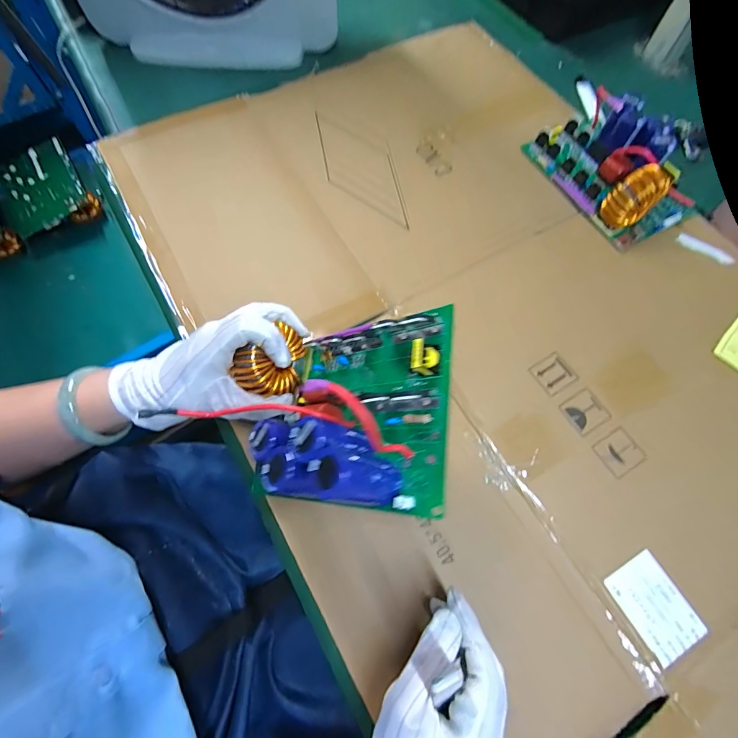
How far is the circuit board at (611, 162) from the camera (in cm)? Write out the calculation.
Edge pixels: (575, 90), (693, 205)
True size: about 20.4 cm
Size in the image = sqrt((693 - 575)^2 + (205 - 90)^2) = 165 px
Focal length: about 390 px
Distance = focal length * true size / size in the image = 390 * 20.4 / 165 = 48.2 cm
